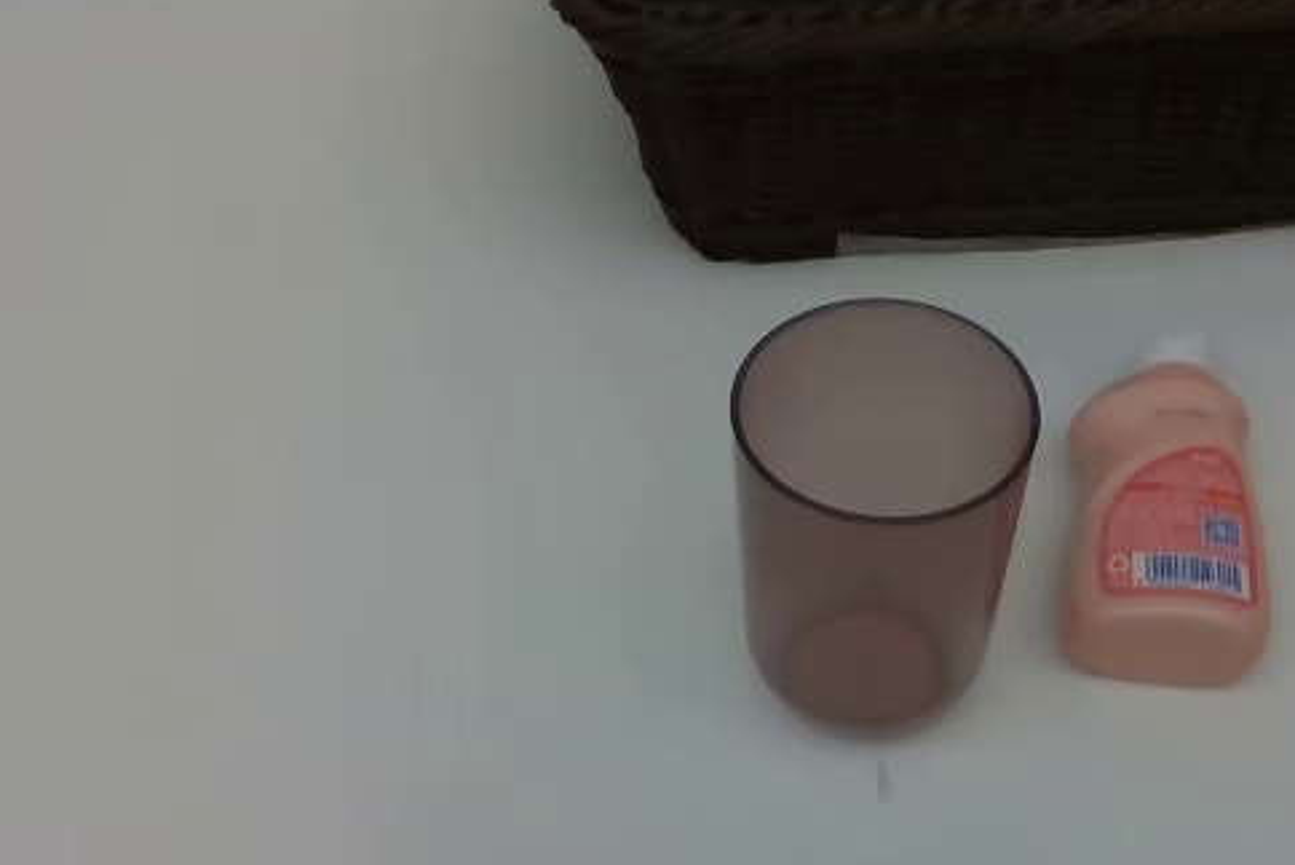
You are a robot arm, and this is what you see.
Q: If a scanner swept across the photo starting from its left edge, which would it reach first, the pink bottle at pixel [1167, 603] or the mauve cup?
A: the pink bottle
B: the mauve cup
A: B
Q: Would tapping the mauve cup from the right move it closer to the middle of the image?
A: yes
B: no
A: A
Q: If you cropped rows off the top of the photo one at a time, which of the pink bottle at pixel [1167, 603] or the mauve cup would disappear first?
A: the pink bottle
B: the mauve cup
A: B
